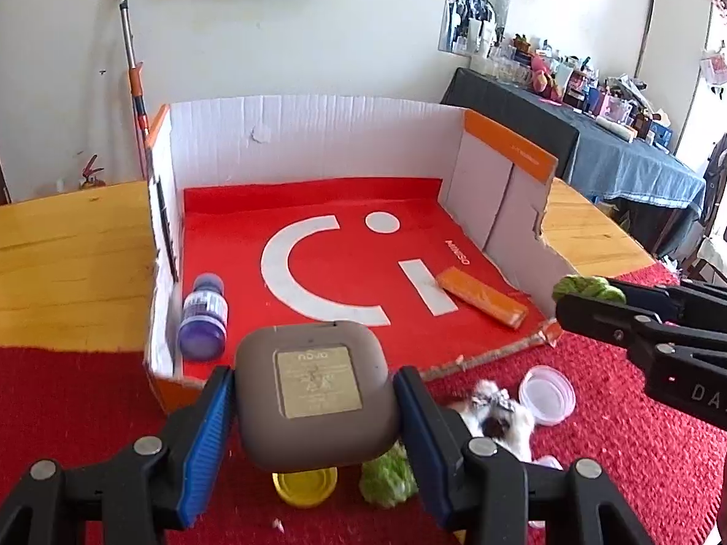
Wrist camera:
### Work out whether the orange cardboard box or the orange bar is the more distant one.
Probably the orange cardboard box.

### What's the camera depth reading for the white plush toy?
Approximately 0.19 m.

### Does the grey-brown square case stretch wider than 0.08 m?
no

### Estimate depth: the purple bottle.
0.21 m, roughly.

